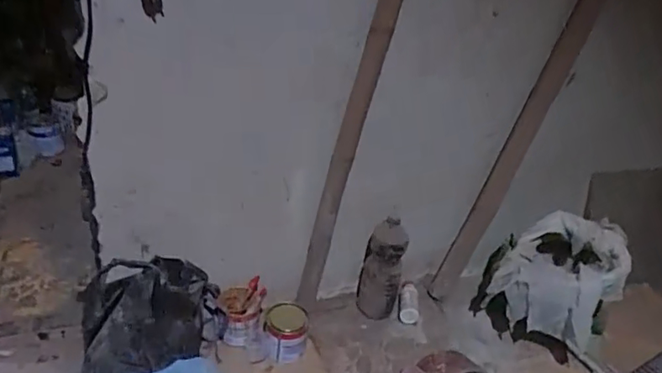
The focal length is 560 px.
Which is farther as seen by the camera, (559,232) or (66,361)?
(559,232)

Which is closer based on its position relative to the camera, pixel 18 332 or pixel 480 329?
pixel 18 332

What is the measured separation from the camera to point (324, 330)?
151.4 cm

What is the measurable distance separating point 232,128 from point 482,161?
663mm

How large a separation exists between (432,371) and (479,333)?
260 mm

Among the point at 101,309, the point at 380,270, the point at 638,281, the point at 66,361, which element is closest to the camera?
the point at 101,309

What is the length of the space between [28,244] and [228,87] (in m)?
0.858

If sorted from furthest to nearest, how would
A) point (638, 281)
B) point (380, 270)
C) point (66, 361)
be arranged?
point (638, 281) → point (380, 270) → point (66, 361)

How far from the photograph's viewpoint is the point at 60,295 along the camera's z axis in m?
1.422

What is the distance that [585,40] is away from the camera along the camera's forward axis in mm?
1404

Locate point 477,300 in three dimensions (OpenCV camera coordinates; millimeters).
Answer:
(409, 317, 1549)

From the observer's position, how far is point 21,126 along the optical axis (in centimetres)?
202.7

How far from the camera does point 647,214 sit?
5.715 feet

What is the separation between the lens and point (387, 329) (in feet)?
4.904

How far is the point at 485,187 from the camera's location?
150.7 cm

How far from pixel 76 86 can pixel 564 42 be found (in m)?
1.702

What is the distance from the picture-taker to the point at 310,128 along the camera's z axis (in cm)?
126.0

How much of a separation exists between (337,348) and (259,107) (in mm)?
630

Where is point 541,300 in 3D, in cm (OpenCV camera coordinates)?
(51.4, 27.8, 135.7)

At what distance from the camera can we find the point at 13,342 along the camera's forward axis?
1.308 m

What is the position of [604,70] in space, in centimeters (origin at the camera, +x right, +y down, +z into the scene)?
(73.4, -31.2, 149.1)

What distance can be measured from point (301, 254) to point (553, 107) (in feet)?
2.576

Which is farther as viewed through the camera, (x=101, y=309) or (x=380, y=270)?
(x=380, y=270)
